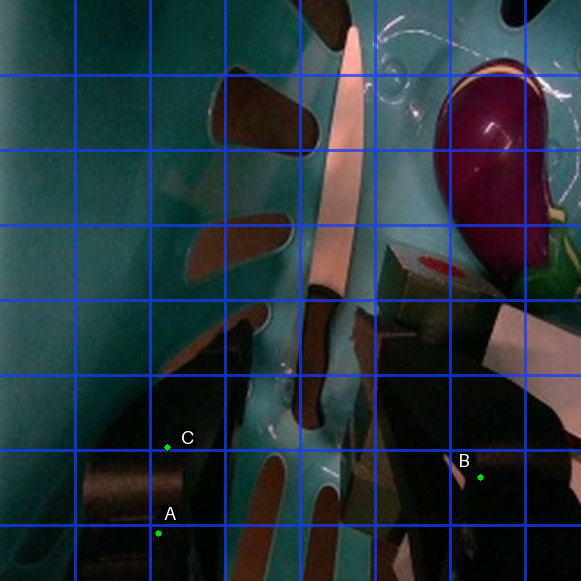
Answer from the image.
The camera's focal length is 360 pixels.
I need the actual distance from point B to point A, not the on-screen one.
2.5 inches.
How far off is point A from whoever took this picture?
2.7 inches.
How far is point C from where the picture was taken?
2.8 inches.
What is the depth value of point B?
2.8 inches.
